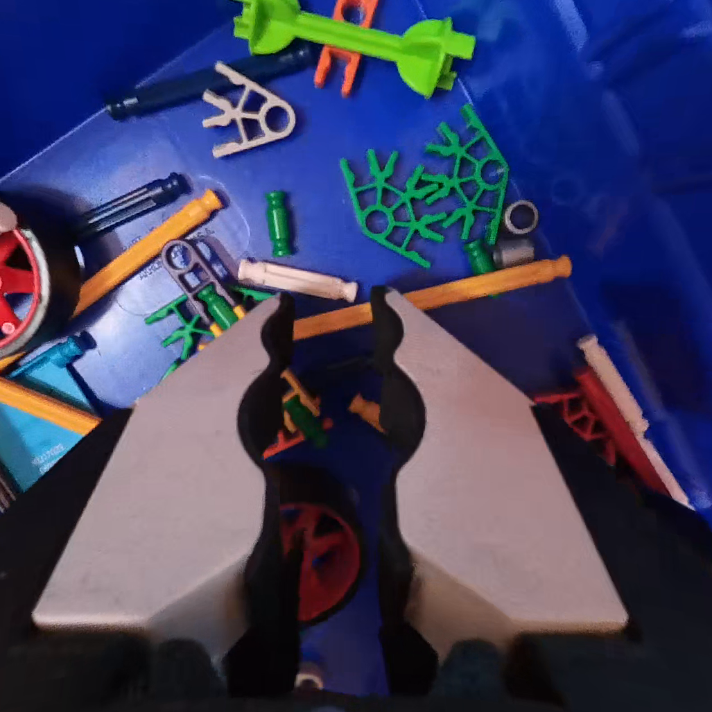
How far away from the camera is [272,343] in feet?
0.38

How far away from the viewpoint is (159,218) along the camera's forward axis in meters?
0.15

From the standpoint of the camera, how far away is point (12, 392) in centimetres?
14.8

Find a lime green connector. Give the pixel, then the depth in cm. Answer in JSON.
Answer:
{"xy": [348, 36], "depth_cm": 13.7}

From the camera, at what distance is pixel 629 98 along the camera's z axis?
10.5cm

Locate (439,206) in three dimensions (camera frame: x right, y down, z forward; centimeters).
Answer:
(2.3, -4.2, 15.8)

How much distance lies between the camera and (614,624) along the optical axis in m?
0.06

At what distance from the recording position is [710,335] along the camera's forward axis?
0.407 ft

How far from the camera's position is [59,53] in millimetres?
118

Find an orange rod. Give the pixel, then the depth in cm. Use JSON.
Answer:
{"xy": [460, 288], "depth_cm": 15.4}

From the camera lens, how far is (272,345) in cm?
11.4
